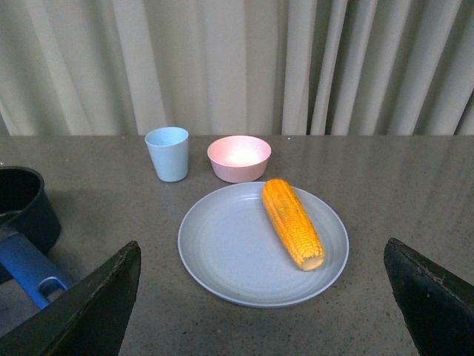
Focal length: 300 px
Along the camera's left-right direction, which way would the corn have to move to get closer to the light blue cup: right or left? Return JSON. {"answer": "left"}
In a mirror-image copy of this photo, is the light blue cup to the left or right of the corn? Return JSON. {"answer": "right"}
